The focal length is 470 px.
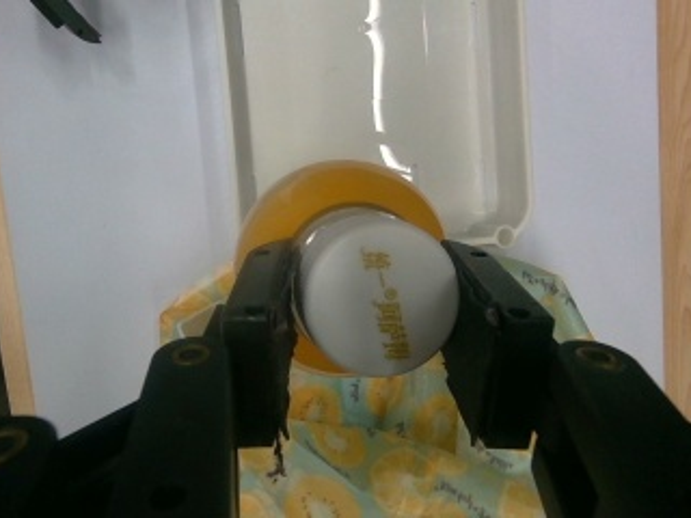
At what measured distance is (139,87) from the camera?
301mm

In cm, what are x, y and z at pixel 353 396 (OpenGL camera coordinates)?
(0.5, -10.2, -34.9)

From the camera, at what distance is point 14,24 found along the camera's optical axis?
27.9 centimetres

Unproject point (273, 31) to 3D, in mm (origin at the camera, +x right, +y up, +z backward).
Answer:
(-50, 155, -317)

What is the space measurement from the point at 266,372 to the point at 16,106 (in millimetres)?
308

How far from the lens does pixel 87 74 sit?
11.51 inches

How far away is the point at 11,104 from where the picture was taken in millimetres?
283

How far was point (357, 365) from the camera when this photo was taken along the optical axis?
0.090 meters

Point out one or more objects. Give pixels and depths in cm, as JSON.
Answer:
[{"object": "tray", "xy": [370, 98], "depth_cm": 33.6}]

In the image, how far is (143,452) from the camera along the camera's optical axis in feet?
0.172

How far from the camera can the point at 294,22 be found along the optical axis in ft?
1.049

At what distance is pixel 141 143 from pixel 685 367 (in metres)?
0.506

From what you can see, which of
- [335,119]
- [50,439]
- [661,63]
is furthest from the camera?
[661,63]

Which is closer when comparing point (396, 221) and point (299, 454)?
point (396, 221)

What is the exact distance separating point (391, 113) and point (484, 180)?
8.6cm

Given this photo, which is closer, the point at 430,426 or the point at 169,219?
the point at 169,219

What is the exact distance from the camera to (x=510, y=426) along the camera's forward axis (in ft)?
0.269

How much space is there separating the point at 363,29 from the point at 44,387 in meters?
0.329
